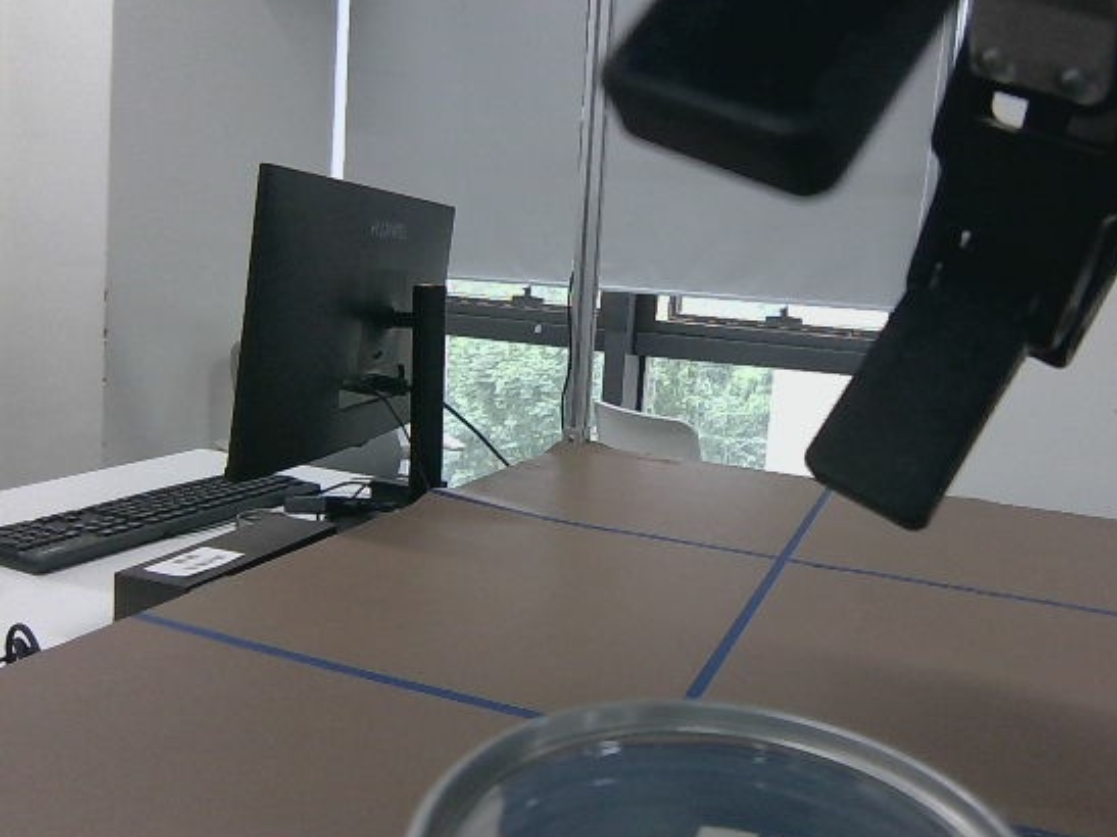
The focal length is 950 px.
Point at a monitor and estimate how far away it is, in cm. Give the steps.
Location: (348, 256)
Edge pixels: (335, 451), (356, 185)
Size in the image = √((356 - 335)² + (451 - 185)²) = 267 px
Actual size ≈ 31.2 cm
Distance = focal length × actual size / size in the image = 950 × 31.2 / 267 = 111.0 cm
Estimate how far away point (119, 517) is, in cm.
117.0
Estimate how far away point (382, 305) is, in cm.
119.0
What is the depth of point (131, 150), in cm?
214.7
